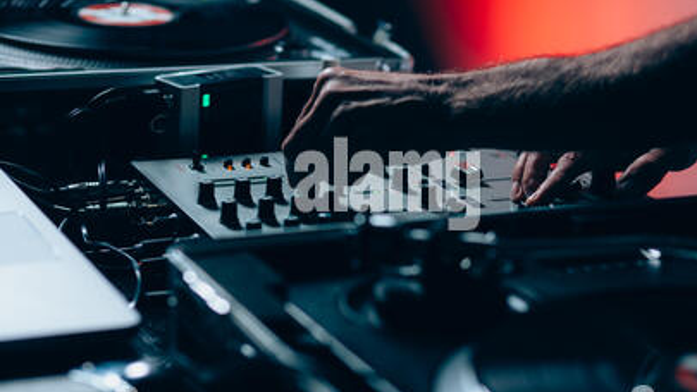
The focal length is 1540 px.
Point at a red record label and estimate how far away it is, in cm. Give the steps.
Pixel: (126, 14)
Endpoints: (78, 12), (174, 16)
Size in pixels = sqrt((174 - 78)**2 + (16 - 12)**2) = 96 px
True size ~ 10.0 cm
Depth = focal length * true size / size in pixels = 1540 * 10.0 / 96 = 160.4 cm
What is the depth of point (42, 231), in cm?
103.1
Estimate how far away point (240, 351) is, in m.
0.819
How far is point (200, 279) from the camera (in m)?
0.858
